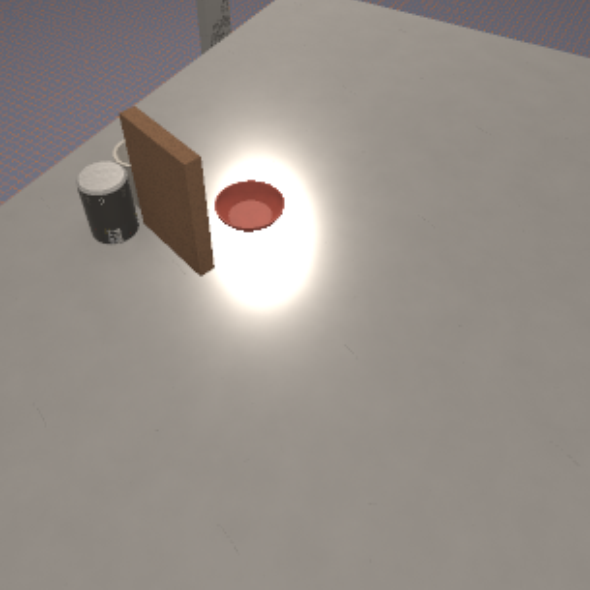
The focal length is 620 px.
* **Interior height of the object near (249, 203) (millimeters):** 25
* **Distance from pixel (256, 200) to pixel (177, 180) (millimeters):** 240
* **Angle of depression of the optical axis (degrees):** 51
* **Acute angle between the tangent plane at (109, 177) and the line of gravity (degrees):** 88
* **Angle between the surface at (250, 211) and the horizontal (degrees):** 0
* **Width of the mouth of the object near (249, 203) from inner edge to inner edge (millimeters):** 107
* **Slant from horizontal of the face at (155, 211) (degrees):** 90
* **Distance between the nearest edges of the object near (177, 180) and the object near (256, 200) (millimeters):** 56
